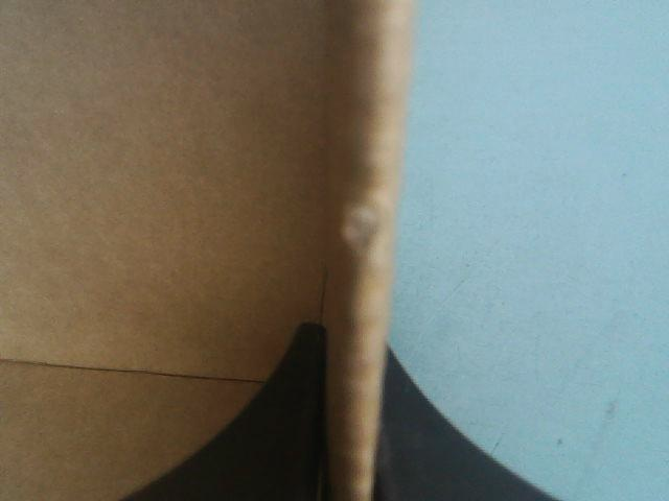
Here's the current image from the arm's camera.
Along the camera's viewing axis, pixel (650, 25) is 13.9 inches out.
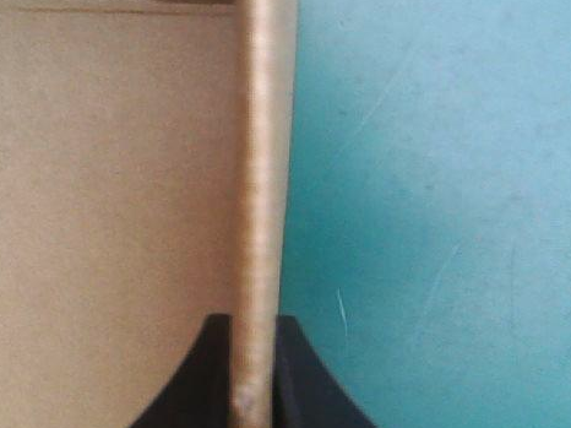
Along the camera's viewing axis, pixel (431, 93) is 6.5 inches out.
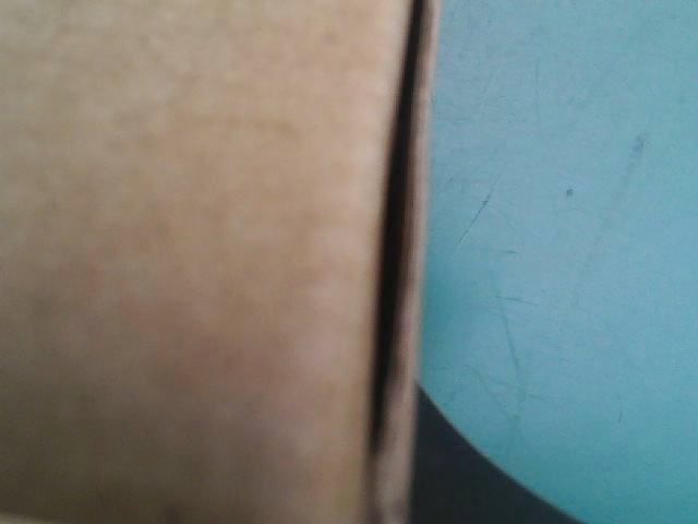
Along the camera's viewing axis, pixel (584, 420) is 9.7 inches out.
